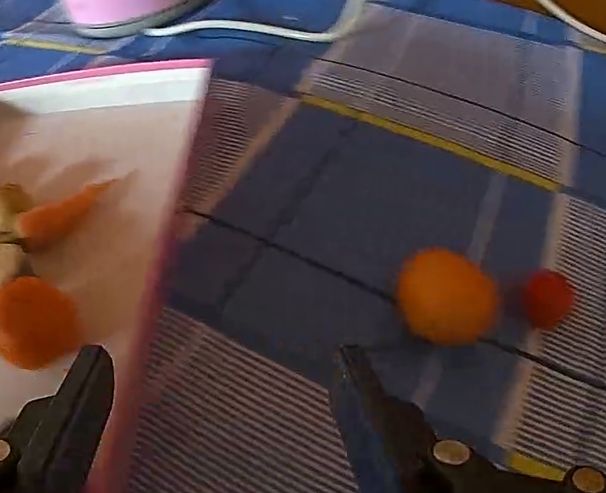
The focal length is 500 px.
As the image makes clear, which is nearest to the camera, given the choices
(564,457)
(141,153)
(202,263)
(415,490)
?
(415,490)

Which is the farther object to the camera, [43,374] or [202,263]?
[202,263]

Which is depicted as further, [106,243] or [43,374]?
[106,243]

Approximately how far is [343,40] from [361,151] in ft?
0.400

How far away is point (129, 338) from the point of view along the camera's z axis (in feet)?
0.541

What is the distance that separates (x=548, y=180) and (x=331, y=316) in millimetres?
152

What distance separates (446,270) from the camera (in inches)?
7.35

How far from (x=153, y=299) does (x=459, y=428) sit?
0.426ft

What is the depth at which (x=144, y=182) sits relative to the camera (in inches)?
9.93

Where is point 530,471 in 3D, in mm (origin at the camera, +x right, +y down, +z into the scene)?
(92, 87, 164)

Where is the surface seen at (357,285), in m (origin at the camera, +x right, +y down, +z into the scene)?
(0.024, 0.017, 0.218)

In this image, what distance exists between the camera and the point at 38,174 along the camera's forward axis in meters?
0.263

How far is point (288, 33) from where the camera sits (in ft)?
1.131

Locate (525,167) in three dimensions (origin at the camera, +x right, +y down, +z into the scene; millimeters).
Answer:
(129, -43, 262)

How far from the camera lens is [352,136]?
27.8cm

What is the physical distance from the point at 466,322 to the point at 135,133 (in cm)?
21.2

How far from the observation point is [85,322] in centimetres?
20.1

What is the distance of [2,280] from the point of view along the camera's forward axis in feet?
0.609

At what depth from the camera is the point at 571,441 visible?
6.70 inches

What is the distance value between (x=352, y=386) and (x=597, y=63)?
13.16 inches

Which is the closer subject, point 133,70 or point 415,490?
point 415,490

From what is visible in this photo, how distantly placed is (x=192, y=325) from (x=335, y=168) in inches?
4.48

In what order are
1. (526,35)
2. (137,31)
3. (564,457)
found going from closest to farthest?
1. (564,457)
2. (526,35)
3. (137,31)
